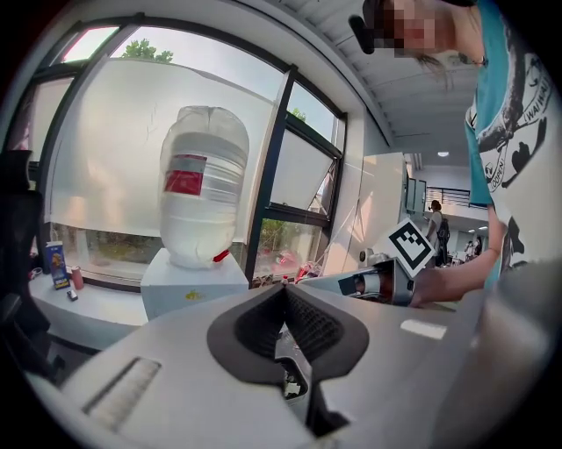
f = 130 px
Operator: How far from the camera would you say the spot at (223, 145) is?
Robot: Looks like 11.8 inches.
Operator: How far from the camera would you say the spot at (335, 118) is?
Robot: Looks like 56.7 inches.
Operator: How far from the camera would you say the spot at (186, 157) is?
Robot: Looks like 10.3 inches.
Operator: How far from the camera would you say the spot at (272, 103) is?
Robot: Looks like 36.0 inches.
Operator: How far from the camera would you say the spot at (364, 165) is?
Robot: Looks like 47.0 inches.
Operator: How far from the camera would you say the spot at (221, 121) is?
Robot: Looks like 11.0 inches.
